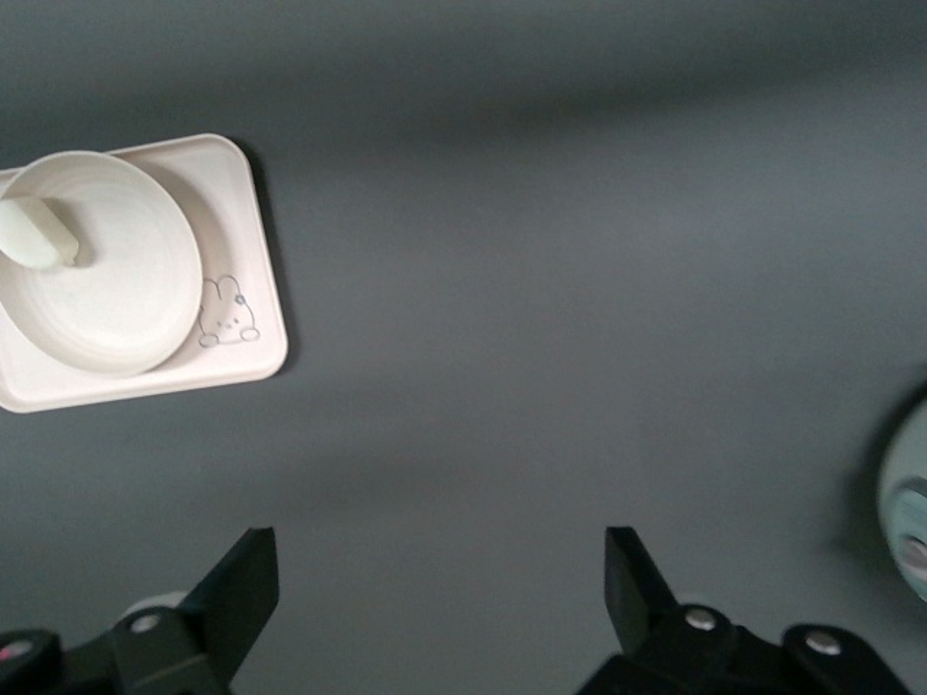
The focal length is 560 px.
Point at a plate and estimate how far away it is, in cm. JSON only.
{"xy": [110, 314], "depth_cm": 52.9}
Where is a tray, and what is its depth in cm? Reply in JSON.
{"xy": [236, 340], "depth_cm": 52.6}
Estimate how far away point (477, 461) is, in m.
0.540
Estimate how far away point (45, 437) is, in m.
0.559
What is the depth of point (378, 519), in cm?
55.7
